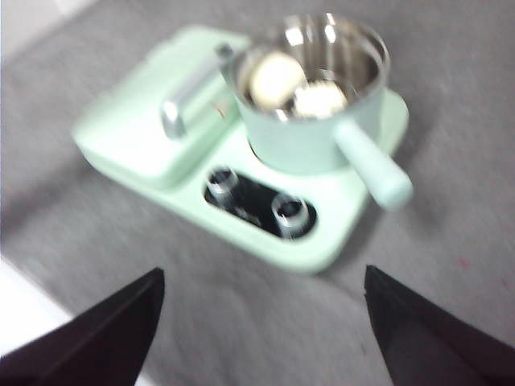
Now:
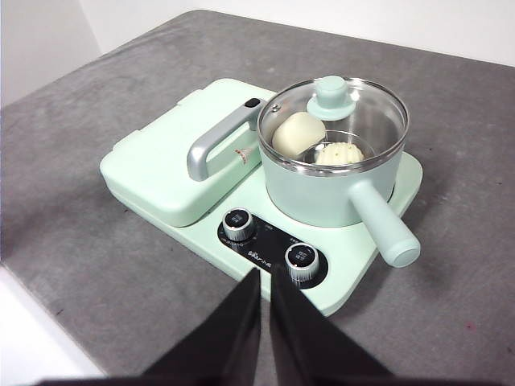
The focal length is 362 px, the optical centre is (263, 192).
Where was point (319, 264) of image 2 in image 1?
[309, 214]
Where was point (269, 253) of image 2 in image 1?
[256, 209]
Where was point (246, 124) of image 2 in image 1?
[220, 74]
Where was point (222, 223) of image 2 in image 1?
[206, 182]
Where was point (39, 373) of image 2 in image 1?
hidden
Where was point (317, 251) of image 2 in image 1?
[305, 201]
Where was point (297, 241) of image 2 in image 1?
[284, 193]
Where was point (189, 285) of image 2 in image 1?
[181, 250]
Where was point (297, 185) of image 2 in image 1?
[279, 135]
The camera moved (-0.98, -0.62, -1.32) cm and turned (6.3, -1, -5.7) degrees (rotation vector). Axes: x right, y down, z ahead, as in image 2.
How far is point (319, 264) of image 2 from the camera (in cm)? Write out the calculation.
In image 1: (309, 214)
Lens distortion: small
Corrected for the turn = (309, 214) rotated by (-6.3, 1, 5.7) degrees = (312, 259)
Shift in x = 312 - 319 = -7 px, too small to triangulate
Estimated depth ≈ 36.1 cm
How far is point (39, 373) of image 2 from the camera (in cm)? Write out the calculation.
In image 1: hidden, so can't triangulate
Estimated depth ≈ 38.0 cm
